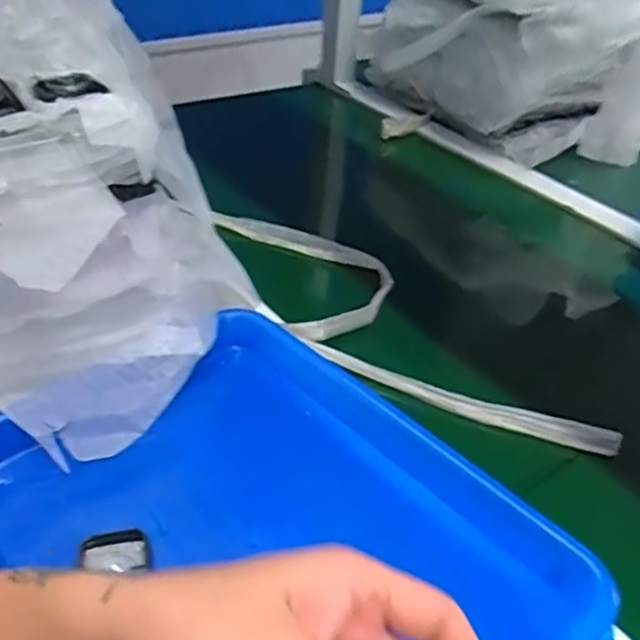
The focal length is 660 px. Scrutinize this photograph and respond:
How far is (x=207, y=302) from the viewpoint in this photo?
1.607 feet

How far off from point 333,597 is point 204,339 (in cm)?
26.4

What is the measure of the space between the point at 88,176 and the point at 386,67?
1.929 feet

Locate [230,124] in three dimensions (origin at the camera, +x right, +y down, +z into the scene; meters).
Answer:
(-0.140, -0.306, 1.070)

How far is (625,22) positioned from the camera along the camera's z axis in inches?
30.10

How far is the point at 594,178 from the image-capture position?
84.6cm

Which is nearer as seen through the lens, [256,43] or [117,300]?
[117,300]

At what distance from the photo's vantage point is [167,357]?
1.475 ft

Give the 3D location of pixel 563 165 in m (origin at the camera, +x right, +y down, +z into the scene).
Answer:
(0.303, -0.191, 0.828)

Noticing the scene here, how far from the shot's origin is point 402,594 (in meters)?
0.24

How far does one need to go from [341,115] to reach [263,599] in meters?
0.87

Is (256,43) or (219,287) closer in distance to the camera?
(219,287)

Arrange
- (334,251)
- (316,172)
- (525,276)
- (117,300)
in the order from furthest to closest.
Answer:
(316,172), (525,276), (334,251), (117,300)

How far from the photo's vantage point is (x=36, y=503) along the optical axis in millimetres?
462

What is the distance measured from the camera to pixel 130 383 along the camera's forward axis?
0.44 m

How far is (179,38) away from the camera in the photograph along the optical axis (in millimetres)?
1476

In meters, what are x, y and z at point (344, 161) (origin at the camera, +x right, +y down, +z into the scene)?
(0.040, -0.251, 1.075)

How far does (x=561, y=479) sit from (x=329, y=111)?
2.500 ft

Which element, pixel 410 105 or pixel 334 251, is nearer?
pixel 334 251

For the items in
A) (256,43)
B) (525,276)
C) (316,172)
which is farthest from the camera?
(256,43)

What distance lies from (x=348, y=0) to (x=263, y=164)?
0.30 m

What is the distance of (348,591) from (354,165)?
899mm

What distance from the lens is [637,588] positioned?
0.40 m
